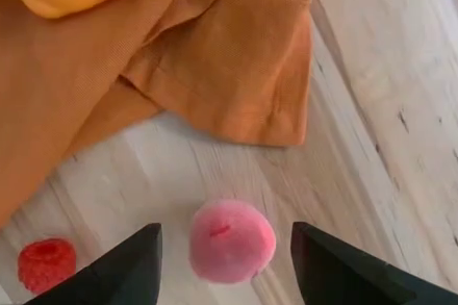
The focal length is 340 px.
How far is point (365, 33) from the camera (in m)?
0.128
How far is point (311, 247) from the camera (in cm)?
8.9
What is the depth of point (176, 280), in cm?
15.0
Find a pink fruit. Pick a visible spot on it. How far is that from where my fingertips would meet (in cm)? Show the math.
Where the fingertips would meet: pixel (232, 236), depth: about 10.9 cm
Pink fruit: pixel (231, 242), depth: about 11.4 cm
Forward = object depth - fingertip depth = 11.4 - 10.9 = 0.5 cm
Right of the fingertips: about 0.0 cm
Down from the fingertips: about 0.3 cm
Distance = sqrt(forward^2 + right^2 + down^2) = sqrt(0.5^2 + 0.0^2 + 0.3^2) = 0.6 cm
